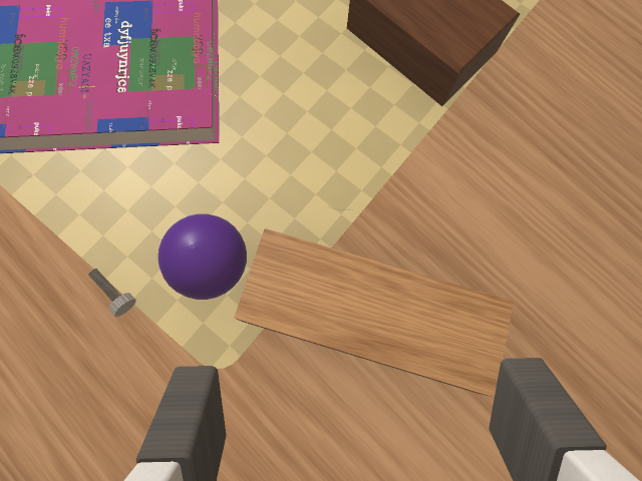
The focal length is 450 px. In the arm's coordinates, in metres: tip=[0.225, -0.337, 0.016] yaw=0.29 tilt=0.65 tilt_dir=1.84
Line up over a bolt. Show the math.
Bolt: pixel (113, 295)
Where the gripper would land, going straight down: (335, 377)
Offset right in the picture ~ -0.106 m
Offset up in the picture ~ 0.041 m
Picture right, in the arm's axes = (cos(yaw), sin(yaw)) = (cos(0.29), sin(0.29)) = (0.958, 0.286)
Picture up, in the arm's axes = (-sin(yaw), cos(yaw)) = (-0.286, 0.958)
Move = offset right * picture right + offset up * picture up = -0.106 * (0.958, 0.286) + 0.041 * (-0.286, 0.958) = (-0.113, 0.009) m
Target = tip + move = (0.225, -0.337) + (-0.113, 0.009) = (0.112, -0.328) m
Distance to move = sqrt((-0.113)**2 + 0.009**2) = 0.113 m
Lined up before the move (within 0.02 m)? 0.113 >= 0.02, so no
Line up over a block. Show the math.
Block: pixel (376, 312)
Where the gripper would land, going straight down: (335, 377)
Offset right in the picture ~ 0.018 m
Offset up in the picture ~ 0.028 m
Picture right, in the arm's axes = (cos(yaw), sin(yaw)) = (cos(0.29), sin(0.29)) = (0.958, 0.286)
Picture up, in the arm's axes = (-sin(yaw), cos(yaw)) = (-0.286, 0.958)
Move = offset right * picture right + offset up * picture up = 0.018 * (0.958, 0.286) + 0.028 * (-0.286, 0.958) = (0.009, 0.032) m
Target = tip + move = (0.225, -0.337) + (0.009, 0.032) = (0.234, -0.305) m
Distance to move = sqrt(0.009**2 + 0.032**2) = 0.033 m
Lined up before the move (within 0.02 m)? 0.033 >= 0.02, so no
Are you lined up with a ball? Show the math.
Ball: pixel (202, 257)
Where the gripper would land, going straight down: (335, 377)
Offset right in the picture ~ -0.058 m
Offset up in the picture ~ 0.052 m
Picture right, in the arm's axes = (cos(yaw), sin(yaw)) = (cos(0.29), sin(0.29)) = (0.958, 0.286)
Picture up, in the arm's axes = (-sin(yaw), cos(yaw)) = (-0.286, 0.958)
Move = offset right * picture right + offset up * picture up = -0.058 * (0.958, 0.286) + 0.052 * (-0.286, 0.958) = (-0.070, 0.033) m
Target = tip + move = (0.225, -0.337) + (-0.070, 0.033) = (0.155, -0.304) m
Distance to move = sqrt((-0.070)**2 + 0.033**2) = 0.077 m
Lined up (within 0.02 m)? 0.077 >= 0.02, so no
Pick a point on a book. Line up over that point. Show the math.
Book: pixel (107, 74)
Where the gripper would land, going straight down: (335, 377)
Offset right in the picture ~ -0.115 m
Offset up in the picture ~ 0.154 m
Picture right, in the arm's axes = (cos(yaw), sin(yaw)) = (cos(0.29), sin(0.29)) = (0.958, 0.286)
Picture up, in the arm's axes = (-sin(yaw), cos(yaw)) = (-0.286, 0.958)
Move = offset right * picture right + offset up * picture up = -0.115 * (0.958, 0.286) + 0.154 * (-0.286, 0.958) = (-0.154, 0.115) m
Target = tip + move = (0.225, -0.337) + (-0.154, 0.115) = (0.071, -0.222) m
Distance to move = sqrt((-0.154)**2 + 0.115**2) = 0.192 m
Lined up before the move (within 0.02 m)? 0.192 >= 0.02, so no
